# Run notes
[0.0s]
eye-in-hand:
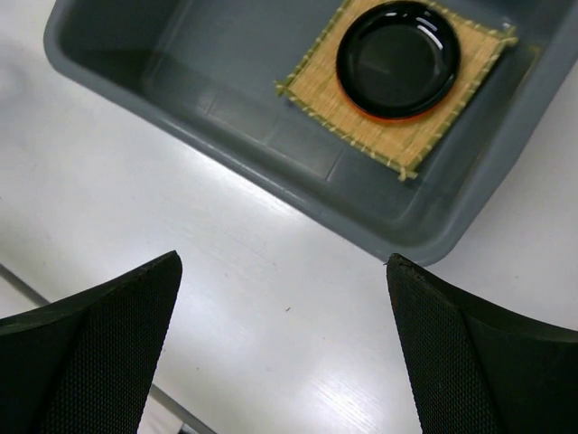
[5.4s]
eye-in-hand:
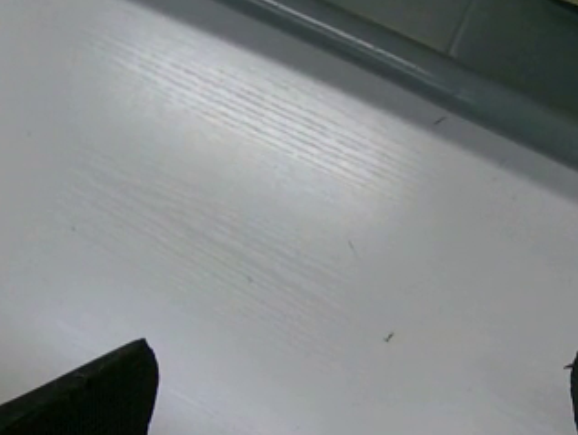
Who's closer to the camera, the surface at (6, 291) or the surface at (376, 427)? The surface at (376, 427)
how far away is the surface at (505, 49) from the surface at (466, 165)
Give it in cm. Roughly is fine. 7 cm
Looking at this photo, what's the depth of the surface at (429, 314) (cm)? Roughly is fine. 45 cm
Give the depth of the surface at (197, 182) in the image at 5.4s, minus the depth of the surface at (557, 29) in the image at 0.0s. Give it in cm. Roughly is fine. 18 cm
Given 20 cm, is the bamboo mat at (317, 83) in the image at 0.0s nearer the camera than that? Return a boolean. False
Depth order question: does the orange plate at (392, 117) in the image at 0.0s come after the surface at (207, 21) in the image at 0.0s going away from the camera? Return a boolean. False
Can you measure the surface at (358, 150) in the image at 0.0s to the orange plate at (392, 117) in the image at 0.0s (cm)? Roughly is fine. 6 cm
